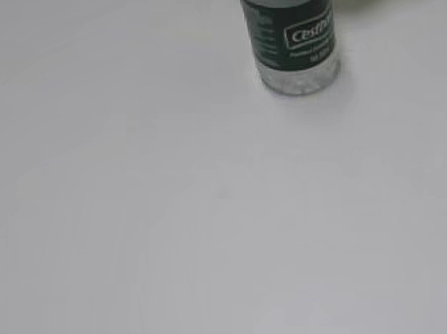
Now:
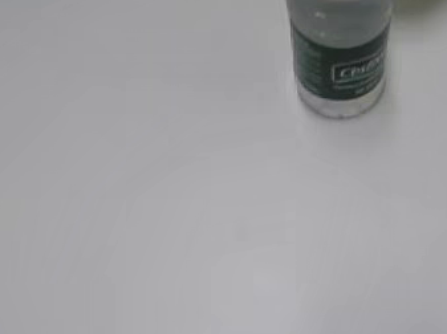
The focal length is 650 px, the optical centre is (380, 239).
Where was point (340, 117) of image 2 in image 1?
[302, 93]
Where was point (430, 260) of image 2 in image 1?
[403, 197]
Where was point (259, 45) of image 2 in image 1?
[221, 49]
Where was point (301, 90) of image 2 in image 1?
[262, 71]
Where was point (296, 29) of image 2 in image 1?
[247, 2]
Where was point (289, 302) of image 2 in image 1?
[273, 250]
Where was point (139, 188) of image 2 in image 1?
[121, 175]
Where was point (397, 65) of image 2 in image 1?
[348, 48]
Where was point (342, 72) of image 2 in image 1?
[294, 35]
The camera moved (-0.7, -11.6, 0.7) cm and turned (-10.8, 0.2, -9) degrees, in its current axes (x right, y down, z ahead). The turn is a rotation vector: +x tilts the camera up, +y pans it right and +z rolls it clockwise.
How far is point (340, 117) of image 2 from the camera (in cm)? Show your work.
In image 1: (302, 93)
Lens distortion: small
Corrected for the turn = (302, 93) rotated by (10.8, -0.2, 9) degrees = (330, -54)
Parallax in y = -54 - 117 = -171 px
Pixels from centre = -54 - 239 = -293 px
Depth = (focal length * move down - pixels from centre * move ahead) / parallax = (650 * (-11.6) - (-293) * 0.7) / (-171) = (-7540 - (-205.1)) / (-171) = -7334.9 / (-171) = 42.9 cm
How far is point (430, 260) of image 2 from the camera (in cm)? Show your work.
In image 1: (403, 197)
Lens distortion: small
Corrected for the turn = (403, 197) rotated by (10.8, -0.2, 9) degrees = (418, 76)
Parallax in y = 76 - 260 = -184 px
Pixels from centre = 76 - 239 = -163 px
Depth = (focal length * move down - pixels from centre * move ahead) / parallax = (650 * (-11.6) - (-163) * 0.7) / (-184) = (-7540 - (-114.1)) / (-184) = -7425.9 / (-184) = 40.4 cm
